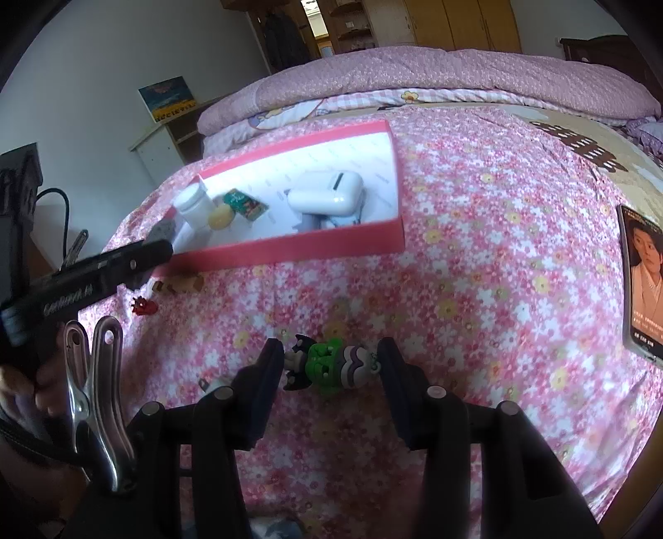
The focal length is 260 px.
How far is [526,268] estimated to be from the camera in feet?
0.431

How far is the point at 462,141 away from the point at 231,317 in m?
0.303

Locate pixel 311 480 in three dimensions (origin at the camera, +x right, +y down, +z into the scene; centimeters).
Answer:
(-1.1, 10.5, 10.3)

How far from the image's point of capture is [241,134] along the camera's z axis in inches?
29.20

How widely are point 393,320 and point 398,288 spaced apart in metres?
0.022

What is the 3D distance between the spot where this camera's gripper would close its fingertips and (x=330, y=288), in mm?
52

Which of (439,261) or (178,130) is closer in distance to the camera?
(439,261)

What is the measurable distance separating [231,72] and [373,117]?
2.586 m

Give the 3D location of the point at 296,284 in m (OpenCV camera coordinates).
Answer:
(-0.026, 0.004, 0.182)

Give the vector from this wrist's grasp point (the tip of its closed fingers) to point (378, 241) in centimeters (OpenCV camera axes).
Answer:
(3.0, -6.1, 3.6)

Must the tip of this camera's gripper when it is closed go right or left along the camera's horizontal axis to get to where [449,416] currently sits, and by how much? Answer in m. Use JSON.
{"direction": "right", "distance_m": 0.034}

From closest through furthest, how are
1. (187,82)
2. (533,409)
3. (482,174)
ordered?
(533,409) → (482,174) → (187,82)

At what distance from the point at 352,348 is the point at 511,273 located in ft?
0.366

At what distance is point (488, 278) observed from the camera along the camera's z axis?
13.8 centimetres

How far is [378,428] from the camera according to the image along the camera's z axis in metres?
0.113

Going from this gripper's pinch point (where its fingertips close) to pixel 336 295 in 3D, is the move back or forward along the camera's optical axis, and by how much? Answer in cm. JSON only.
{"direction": "forward", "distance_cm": 3.8}

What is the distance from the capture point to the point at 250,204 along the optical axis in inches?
9.66

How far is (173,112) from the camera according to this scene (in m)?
1.322

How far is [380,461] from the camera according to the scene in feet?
0.333

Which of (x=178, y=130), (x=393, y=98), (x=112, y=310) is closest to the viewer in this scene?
(x=112, y=310)

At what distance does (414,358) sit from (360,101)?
75.4cm

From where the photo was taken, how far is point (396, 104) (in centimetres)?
60.2

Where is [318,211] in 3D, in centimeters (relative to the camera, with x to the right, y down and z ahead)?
(-0.9, -4.9, 18.1)

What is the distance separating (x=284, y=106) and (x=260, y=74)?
2.687 meters

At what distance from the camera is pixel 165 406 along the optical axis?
0.489 feet

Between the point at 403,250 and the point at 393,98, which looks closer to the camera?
the point at 403,250

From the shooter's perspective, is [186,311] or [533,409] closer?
[533,409]
